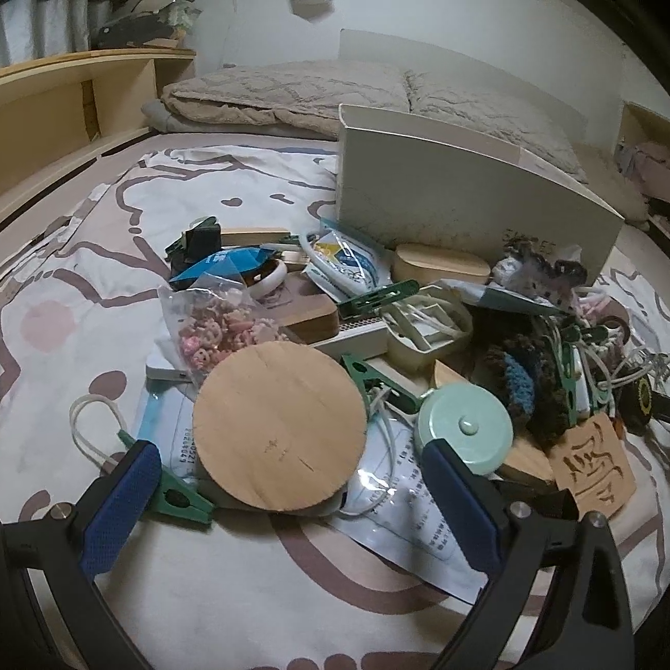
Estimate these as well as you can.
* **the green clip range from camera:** 10.9 cm
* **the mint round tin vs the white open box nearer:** the mint round tin
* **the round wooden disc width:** 6.5 cm
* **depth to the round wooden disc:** 11.3 cm
